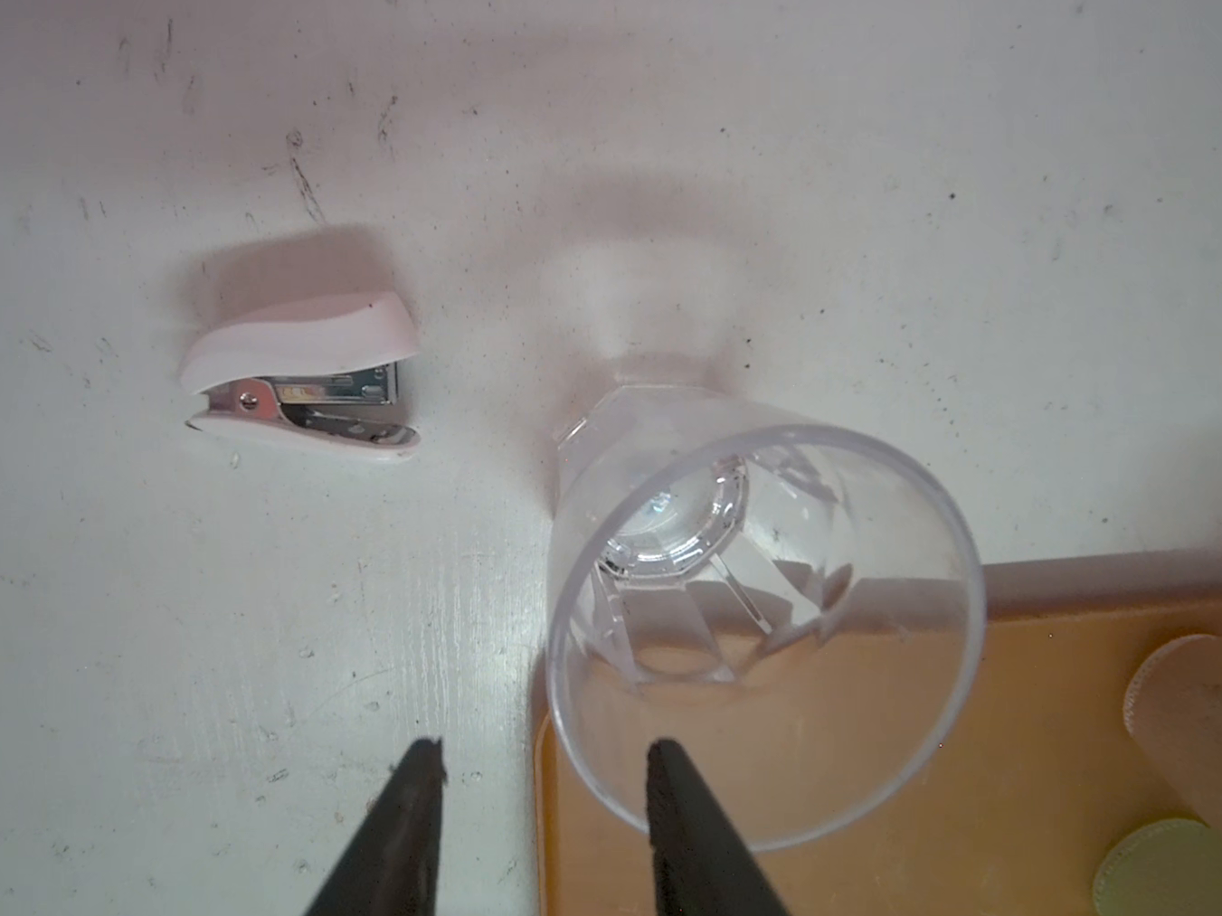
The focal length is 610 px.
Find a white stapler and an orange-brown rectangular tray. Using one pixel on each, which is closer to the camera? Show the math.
White stapler: pixel (307, 356), depth ≈ 15.3 cm
Orange-brown rectangular tray: pixel (946, 891), depth ≈ 25.1 cm
Compare the depths: 15.3 < 25.1
Closer: white stapler
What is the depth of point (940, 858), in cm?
24.6
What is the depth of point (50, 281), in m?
0.167
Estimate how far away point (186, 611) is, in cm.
19.5
